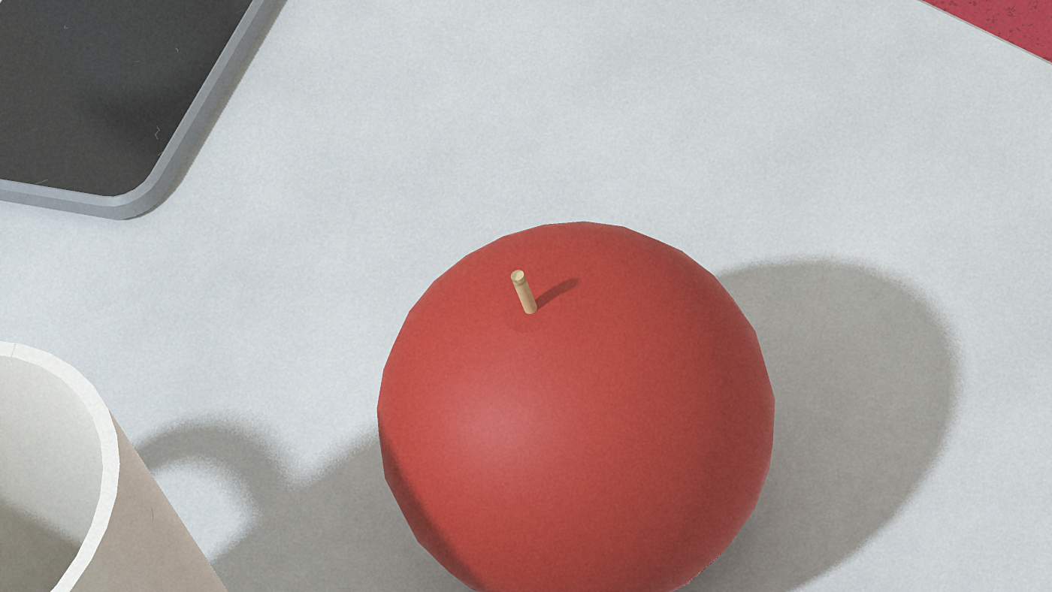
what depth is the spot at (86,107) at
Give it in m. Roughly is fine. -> 0.63 m
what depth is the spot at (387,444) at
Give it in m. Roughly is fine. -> 0.48 m
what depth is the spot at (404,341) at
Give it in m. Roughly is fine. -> 0.48 m
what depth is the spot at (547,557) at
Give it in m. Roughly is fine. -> 0.46 m
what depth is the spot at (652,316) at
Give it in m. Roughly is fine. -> 0.46 m
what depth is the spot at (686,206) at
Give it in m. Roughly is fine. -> 0.57 m
